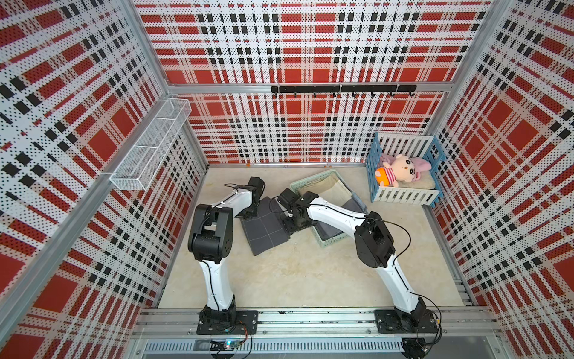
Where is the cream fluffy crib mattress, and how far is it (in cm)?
(426, 180), 104.9 cm
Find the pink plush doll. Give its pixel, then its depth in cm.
(394, 169), 98.7 cm
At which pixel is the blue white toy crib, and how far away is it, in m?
(429, 146), 1.113 m
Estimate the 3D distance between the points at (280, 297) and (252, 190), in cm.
41.5
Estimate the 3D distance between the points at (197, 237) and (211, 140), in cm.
75.1
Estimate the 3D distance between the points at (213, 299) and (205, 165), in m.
0.821
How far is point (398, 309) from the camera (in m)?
0.661
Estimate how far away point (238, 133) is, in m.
1.133
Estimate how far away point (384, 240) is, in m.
0.586
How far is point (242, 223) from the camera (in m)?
0.963
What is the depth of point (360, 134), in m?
1.152
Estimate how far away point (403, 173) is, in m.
0.985
